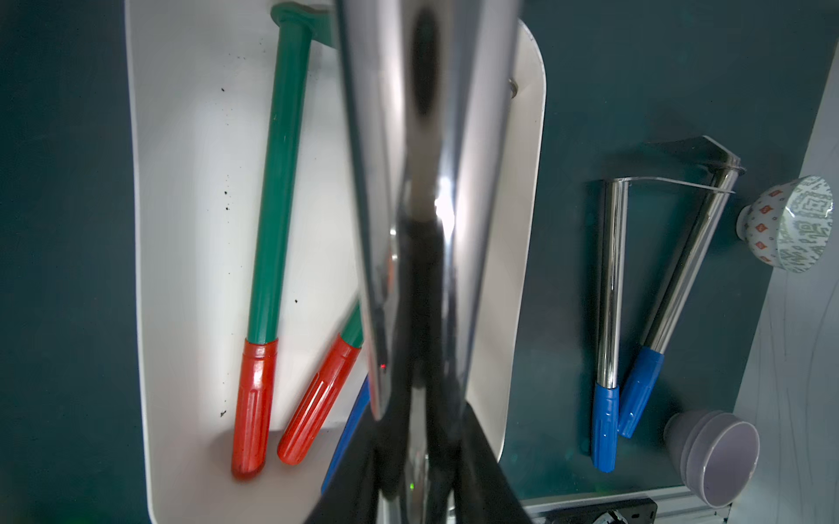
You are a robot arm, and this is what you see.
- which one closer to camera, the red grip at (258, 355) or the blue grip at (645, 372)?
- The red grip
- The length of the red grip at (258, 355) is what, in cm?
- 11 cm
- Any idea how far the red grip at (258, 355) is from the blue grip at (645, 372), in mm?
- 441 mm
